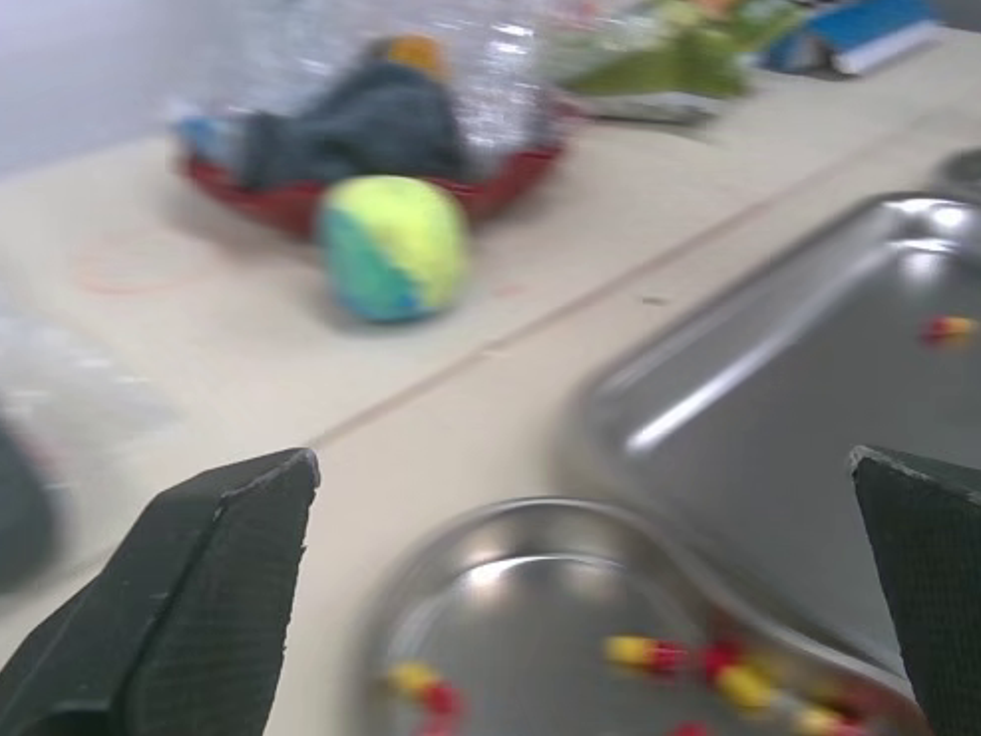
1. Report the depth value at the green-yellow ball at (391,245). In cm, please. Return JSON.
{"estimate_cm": 34.5}
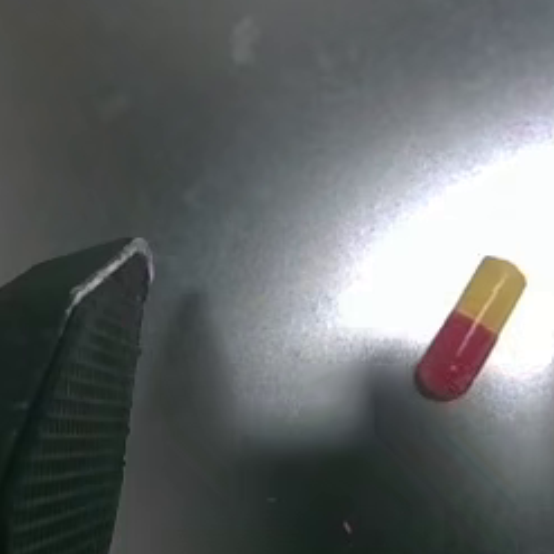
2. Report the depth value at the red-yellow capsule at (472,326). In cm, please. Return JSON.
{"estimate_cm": 11.8}
